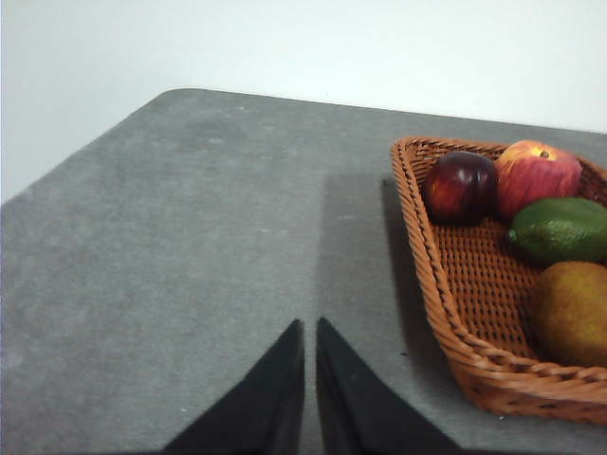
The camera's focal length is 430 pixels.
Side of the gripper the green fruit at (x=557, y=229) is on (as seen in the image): right
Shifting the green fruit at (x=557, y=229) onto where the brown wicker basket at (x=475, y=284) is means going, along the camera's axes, 5.9 cm to the left, 4.1 cm down and 0.3 cm forward.
